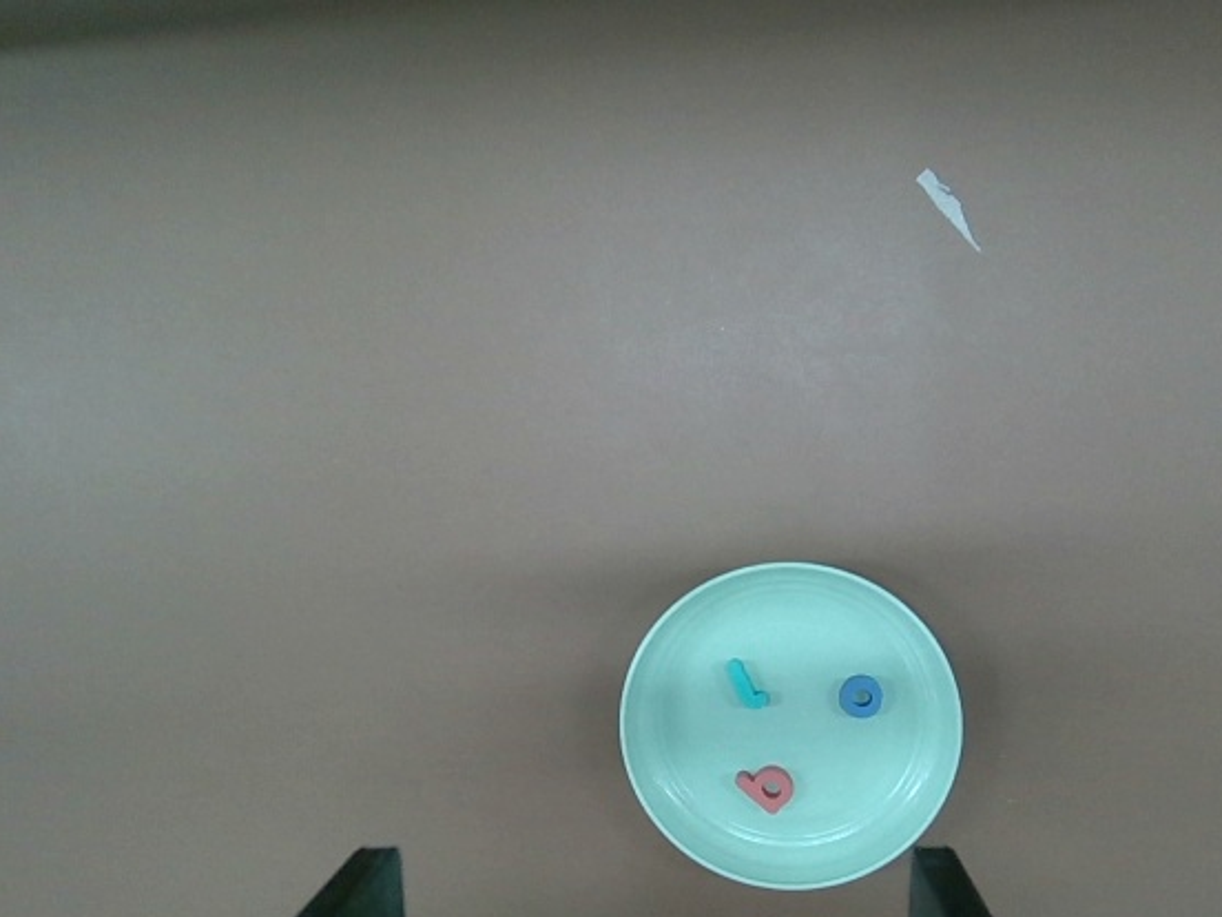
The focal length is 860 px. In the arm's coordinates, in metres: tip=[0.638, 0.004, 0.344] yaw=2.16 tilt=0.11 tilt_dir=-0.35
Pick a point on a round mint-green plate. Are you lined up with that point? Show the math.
Round mint-green plate: at (806, 625)
Where the gripper would land: (749, 554)
Gap right in the image: about 0.034 m
Gap up in the image: about -0.042 m
Image right, in the arm's axes = (cos(yaw), sin(yaw)) = (cos(2.16), sin(2.16)) = (-0.556, 0.831)
Image up, in the arm's axes = (-sin(yaw), cos(yaw)) = (-0.831, -0.556)
Move = gap right * image right + gap up * image up = 0.034 * (-0.556, 0.831) + (-0.042) * (-0.831, -0.556) = (0.016, 0.052) m
Target = tip + move = (0.638, 0.004) + (0.016, 0.052) = (0.654, 0.056) m
Length of the move = sqrt(0.016^2 + 0.052^2) = 0.054 m
Lined up (within 0.02 m)? 0.054 >= 0.02, so no
